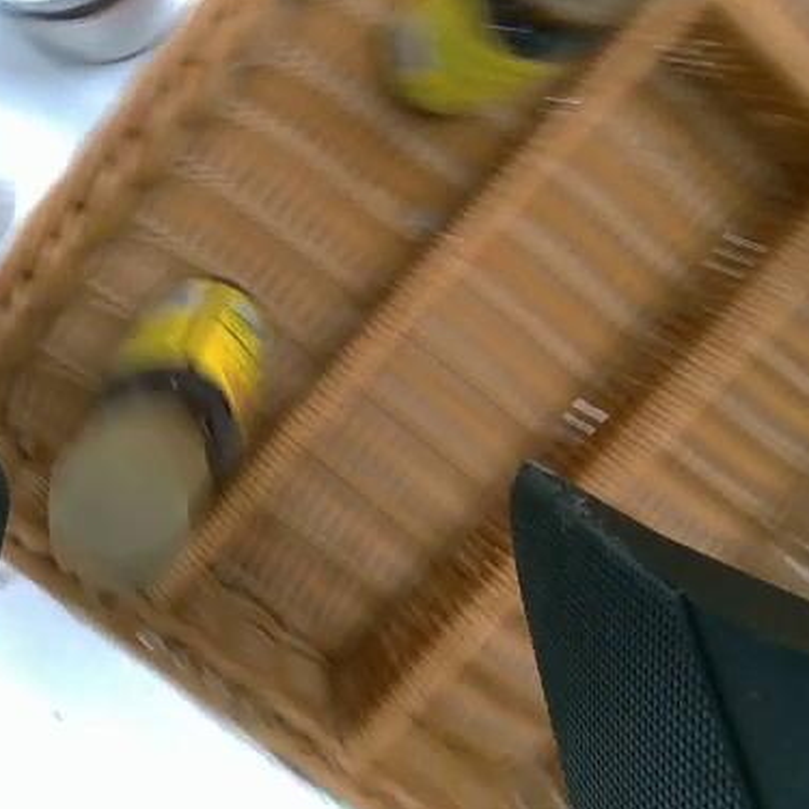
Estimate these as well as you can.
<question>Check whether the small brown yellow-capped bottle at (152,456) sits less than 1 in away from the jaw tips. Answer yes or no.</question>
<answer>No.</answer>
